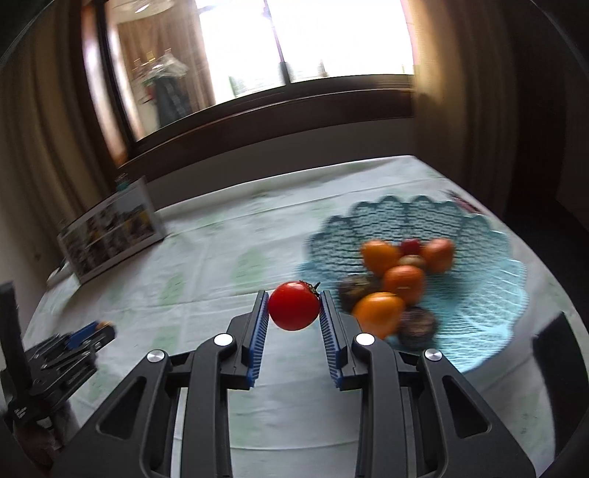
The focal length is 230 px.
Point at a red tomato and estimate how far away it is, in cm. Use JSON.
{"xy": [293, 306], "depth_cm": 11.0}
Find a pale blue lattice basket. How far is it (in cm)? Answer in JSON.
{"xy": [477, 301], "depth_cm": 15.7}
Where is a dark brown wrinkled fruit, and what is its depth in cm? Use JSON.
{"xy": [418, 327], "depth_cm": 15.1}
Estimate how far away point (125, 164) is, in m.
0.683
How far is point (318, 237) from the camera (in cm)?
23.1
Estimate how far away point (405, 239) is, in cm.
25.1
